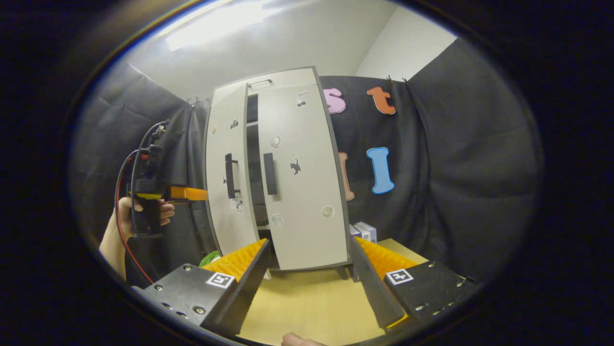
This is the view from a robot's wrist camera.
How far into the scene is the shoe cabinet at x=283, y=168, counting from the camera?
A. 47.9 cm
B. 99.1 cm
A. 47.9 cm
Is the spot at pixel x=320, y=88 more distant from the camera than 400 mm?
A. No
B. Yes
B. Yes
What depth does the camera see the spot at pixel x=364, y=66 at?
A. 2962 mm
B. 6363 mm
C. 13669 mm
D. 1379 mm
D. 1379 mm
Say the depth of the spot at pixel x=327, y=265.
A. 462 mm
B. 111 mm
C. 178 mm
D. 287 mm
A. 462 mm
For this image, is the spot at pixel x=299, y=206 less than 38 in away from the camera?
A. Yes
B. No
A. Yes
